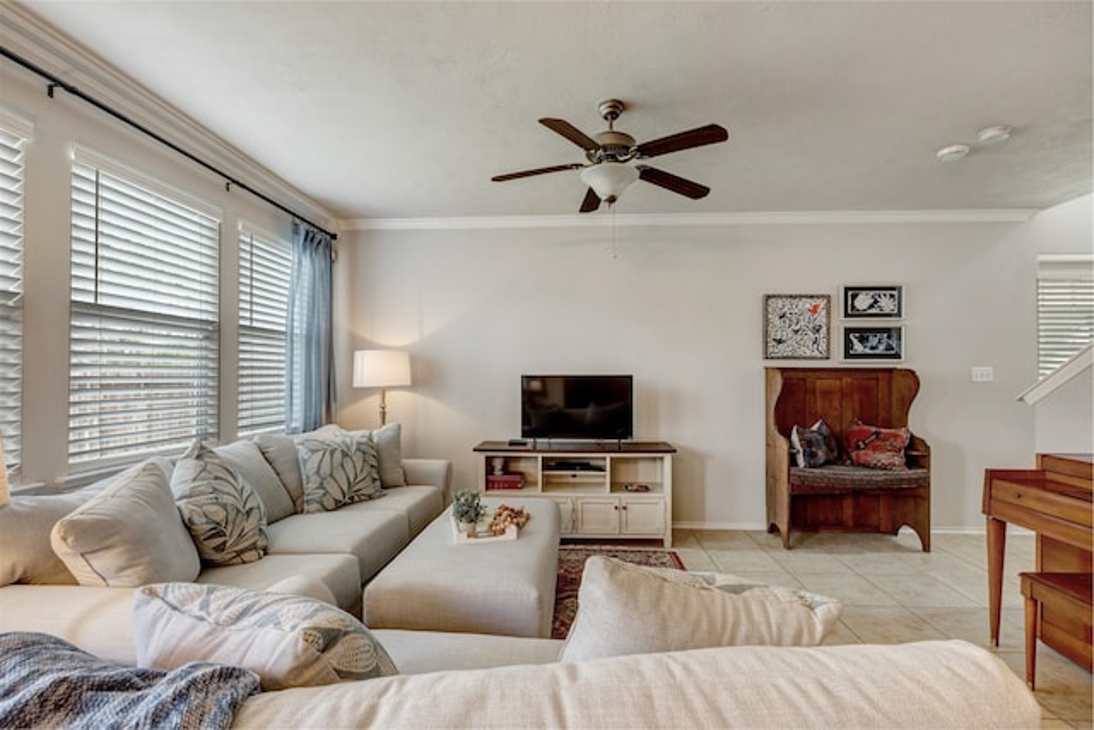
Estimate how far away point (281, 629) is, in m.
0.741
